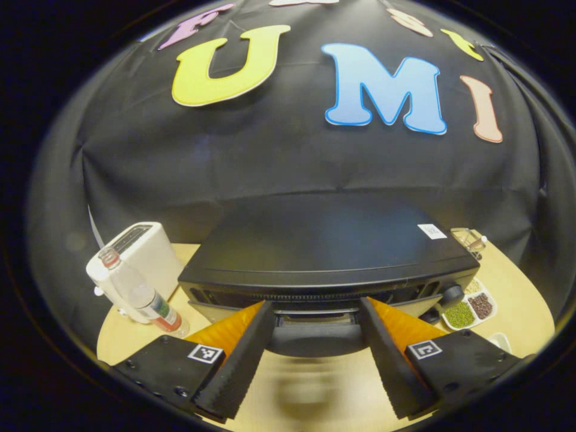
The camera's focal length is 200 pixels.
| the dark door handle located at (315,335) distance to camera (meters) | 0.124 |
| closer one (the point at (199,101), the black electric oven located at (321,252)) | black electric oven located at (321,252) |
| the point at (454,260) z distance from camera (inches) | 5.8 |
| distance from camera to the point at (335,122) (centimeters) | 39.7 |
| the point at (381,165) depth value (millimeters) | 436 |
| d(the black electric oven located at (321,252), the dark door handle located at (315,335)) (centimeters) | 9.9 |
